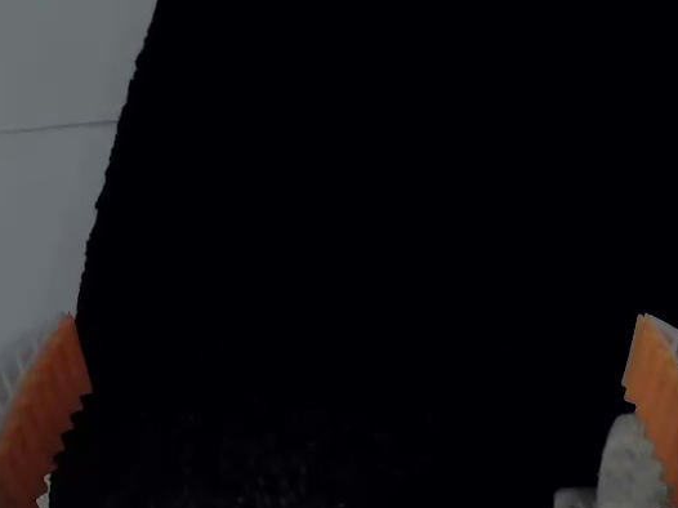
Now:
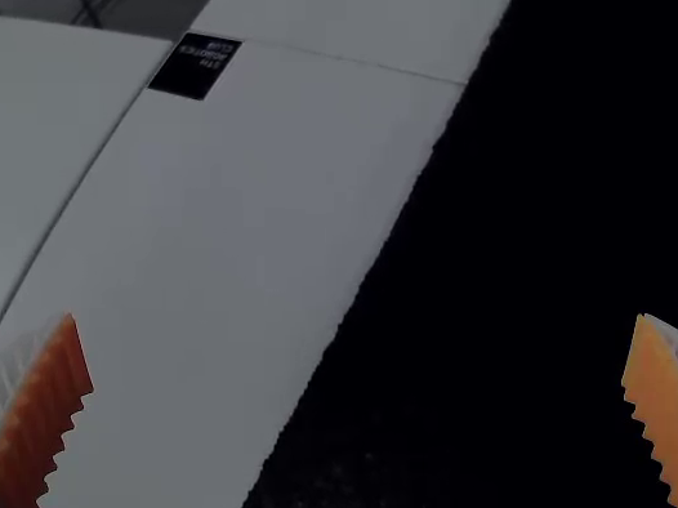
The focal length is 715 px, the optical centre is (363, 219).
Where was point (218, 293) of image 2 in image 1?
out of view
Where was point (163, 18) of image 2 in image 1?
out of view
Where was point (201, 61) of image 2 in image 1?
out of view
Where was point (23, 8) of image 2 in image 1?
out of view
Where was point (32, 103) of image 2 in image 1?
out of view
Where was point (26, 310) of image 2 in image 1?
out of view
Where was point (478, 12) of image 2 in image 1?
[133, 33]
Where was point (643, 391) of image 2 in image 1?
on the gripper
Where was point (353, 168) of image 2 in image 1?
[44, 245]
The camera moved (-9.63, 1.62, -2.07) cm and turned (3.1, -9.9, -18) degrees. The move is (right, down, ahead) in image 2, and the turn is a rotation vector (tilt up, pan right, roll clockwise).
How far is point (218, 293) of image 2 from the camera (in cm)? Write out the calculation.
In image 1: out of view, so can't triangulate
Depth by eye: about 34.6 cm
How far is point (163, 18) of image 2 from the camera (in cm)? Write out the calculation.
In image 1: out of view, so can't triangulate
Depth by eye: about 159.9 cm
